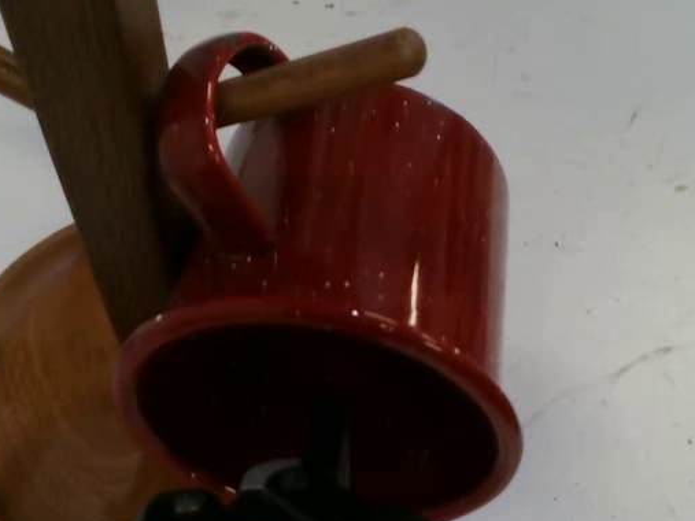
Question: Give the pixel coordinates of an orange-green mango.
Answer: not in frame

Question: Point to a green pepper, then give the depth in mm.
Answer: not in the image

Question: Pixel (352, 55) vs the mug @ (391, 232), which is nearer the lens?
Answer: pixel (352, 55)

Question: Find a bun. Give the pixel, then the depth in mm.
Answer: bun not found

